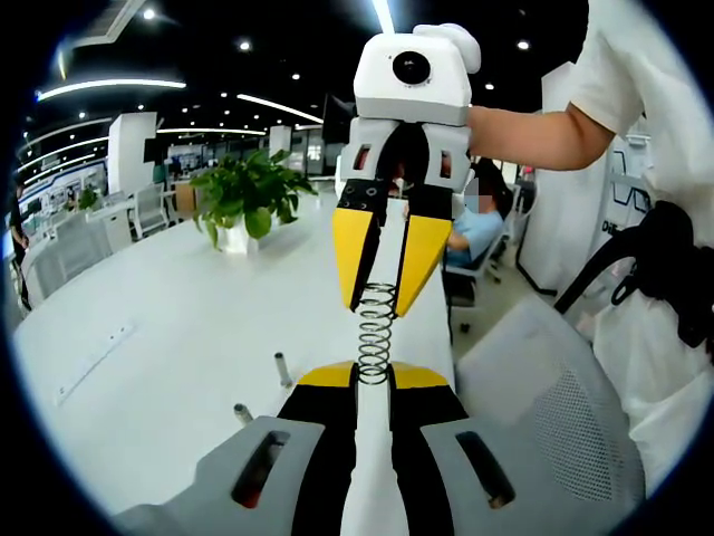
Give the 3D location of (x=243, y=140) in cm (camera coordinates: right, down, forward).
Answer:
(-341.2, -334.3, 526.0)

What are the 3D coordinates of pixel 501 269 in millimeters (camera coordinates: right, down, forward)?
(1716, 106, 2683)

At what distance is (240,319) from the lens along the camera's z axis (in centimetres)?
37.6

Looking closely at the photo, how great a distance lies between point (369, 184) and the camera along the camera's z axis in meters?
0.120

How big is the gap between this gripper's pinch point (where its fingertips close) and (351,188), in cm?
9.8

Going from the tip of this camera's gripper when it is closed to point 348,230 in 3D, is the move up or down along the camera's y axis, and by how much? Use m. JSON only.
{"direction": "up", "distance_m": 0.073}

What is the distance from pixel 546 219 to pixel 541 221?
0.094m

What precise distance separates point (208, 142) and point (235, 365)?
686.7 cm

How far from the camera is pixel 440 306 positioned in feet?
1.568

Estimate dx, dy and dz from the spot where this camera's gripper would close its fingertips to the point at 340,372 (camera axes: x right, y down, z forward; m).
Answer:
(-0.015, -0.010, -0.021)

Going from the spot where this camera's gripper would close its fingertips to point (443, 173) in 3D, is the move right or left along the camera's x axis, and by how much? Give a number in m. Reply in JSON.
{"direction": "right", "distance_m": 0.039}

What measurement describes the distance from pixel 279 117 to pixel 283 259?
6.338 m

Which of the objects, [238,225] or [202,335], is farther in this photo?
[238,225]

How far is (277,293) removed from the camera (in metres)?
0.471

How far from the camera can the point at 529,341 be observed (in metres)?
0.216

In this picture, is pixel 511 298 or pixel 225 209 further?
pixel 511 298

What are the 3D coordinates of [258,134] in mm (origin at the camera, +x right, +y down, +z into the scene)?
(-3069, -3564, 5453)

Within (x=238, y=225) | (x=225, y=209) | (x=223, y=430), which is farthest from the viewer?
(x=238, y=225)

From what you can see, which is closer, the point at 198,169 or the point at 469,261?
the point at 469,261

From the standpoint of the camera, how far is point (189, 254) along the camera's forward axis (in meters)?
0.601

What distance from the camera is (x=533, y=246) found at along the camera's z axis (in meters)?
2.375

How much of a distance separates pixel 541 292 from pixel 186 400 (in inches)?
117.71

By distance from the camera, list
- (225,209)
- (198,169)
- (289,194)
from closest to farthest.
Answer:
(225,209)
(289,194)
(198,169)

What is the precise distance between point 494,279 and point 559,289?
2.598 ft

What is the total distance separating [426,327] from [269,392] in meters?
0.286

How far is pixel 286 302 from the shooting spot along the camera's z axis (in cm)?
44.7

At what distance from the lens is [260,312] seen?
0.406 meters
